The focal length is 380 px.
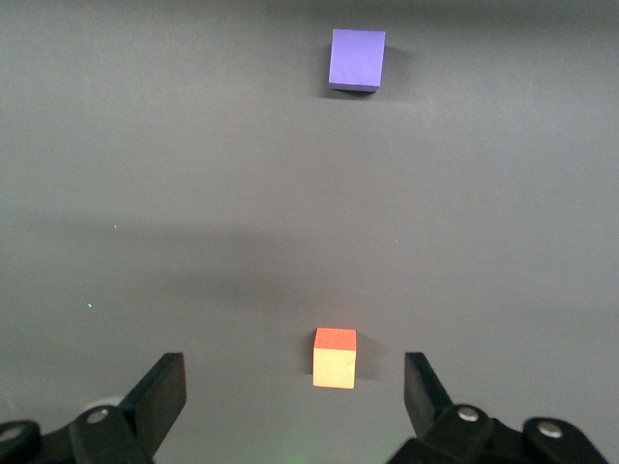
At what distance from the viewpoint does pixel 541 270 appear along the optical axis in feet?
1.74

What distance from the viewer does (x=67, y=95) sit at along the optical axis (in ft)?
1.76

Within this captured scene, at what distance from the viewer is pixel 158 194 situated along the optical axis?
1.839 feet

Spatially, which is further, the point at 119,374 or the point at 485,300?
the point at 119,374

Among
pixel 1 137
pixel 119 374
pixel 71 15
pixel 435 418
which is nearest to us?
pixel 435 418

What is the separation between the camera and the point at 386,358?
0.59 meters

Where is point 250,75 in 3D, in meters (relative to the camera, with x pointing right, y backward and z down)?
(-0.084, -0.507, -0.214)

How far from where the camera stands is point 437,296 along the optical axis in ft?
1.82

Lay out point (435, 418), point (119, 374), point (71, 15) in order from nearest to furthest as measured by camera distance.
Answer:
point (435, 418) → point (71, 15) → point (119, 374)

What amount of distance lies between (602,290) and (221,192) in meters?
0.57

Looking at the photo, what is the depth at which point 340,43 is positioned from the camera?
0.43 meters

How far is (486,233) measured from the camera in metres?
0.53

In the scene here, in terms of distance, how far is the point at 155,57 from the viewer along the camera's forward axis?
1.682 feet

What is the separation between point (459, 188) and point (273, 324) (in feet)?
1.13

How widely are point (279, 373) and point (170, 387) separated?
506 millimetres

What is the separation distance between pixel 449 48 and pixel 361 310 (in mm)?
382

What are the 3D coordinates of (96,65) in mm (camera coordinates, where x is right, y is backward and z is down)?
(-305, -523, -238)

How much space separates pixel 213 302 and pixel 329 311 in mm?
185

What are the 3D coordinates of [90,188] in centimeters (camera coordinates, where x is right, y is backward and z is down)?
(-34.0, -56.9, -6.8)

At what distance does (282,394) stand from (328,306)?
17.9 centimetres

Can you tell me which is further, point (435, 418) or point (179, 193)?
point (179, 193)

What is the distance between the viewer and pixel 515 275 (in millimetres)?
537
